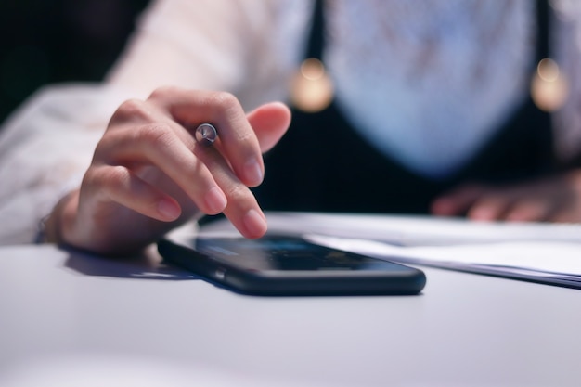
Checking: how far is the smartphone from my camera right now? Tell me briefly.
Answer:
45.9 centimetres, roughly.
